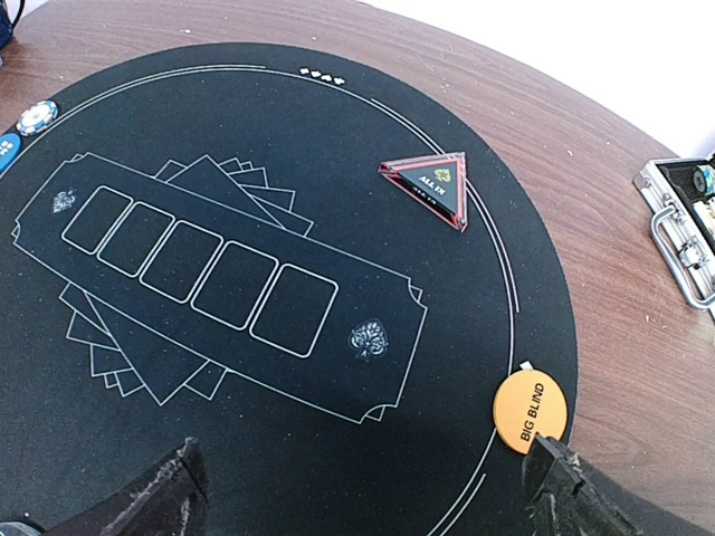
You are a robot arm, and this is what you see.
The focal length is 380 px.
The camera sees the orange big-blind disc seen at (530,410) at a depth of 0.18 m.
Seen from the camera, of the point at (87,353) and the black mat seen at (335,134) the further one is the black mat seen at (335,134).
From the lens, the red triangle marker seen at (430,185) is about 0.25 m away.
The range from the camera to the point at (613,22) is 0.33 m.
